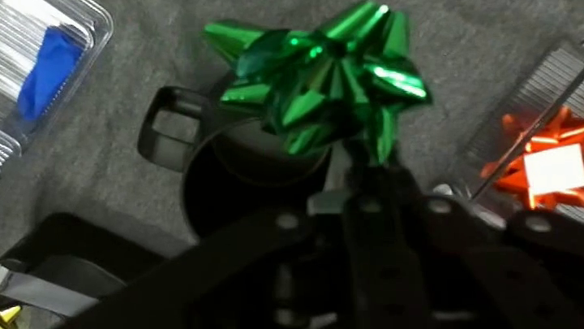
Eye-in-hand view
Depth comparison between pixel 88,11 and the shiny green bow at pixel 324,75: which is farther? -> pixel 88,11
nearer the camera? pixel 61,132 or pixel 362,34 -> pixel 362,34
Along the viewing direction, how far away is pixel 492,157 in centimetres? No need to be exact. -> 37
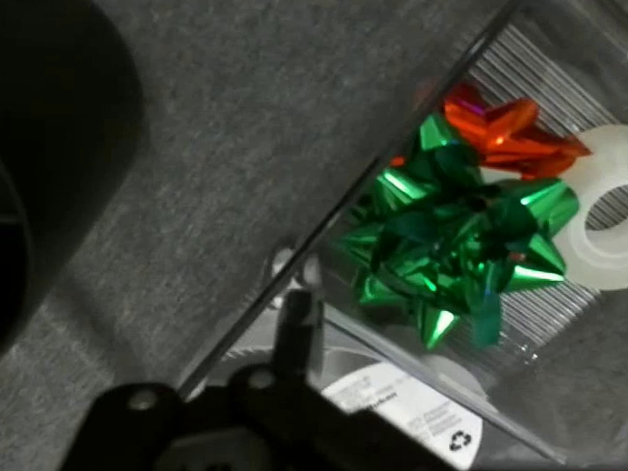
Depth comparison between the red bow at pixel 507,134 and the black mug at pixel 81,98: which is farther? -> red bow
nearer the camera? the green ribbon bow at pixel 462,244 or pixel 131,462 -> pixel 131,462
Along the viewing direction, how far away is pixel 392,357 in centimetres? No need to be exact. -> 26
